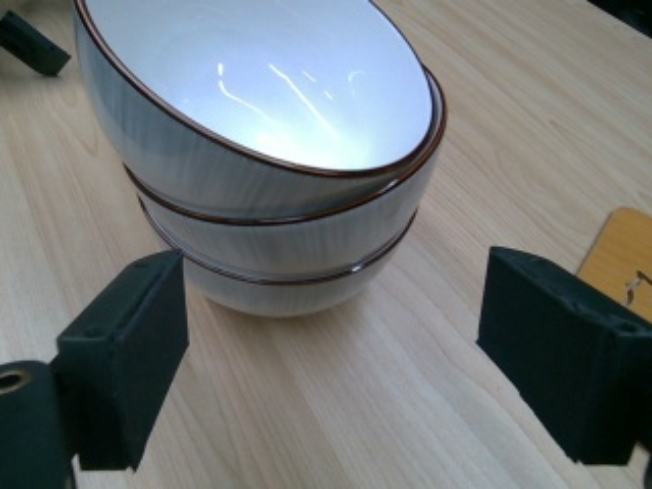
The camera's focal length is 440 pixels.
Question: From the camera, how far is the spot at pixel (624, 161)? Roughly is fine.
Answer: It's roughly 0.32 m from the lens.

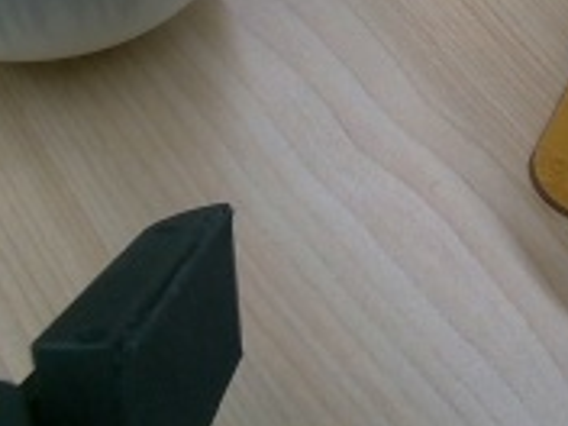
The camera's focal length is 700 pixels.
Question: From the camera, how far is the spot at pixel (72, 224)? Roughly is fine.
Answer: It's roughly 0.18 m from the lens.

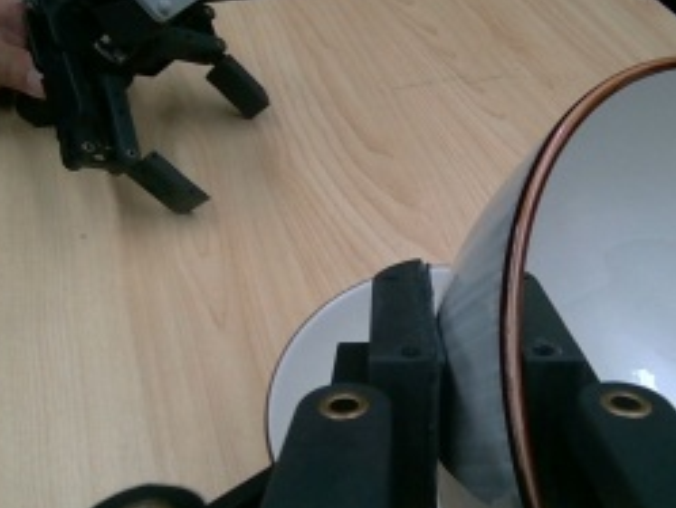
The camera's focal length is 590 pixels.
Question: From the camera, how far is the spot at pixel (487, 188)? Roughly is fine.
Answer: It's roughly 0.38 m from the lens.

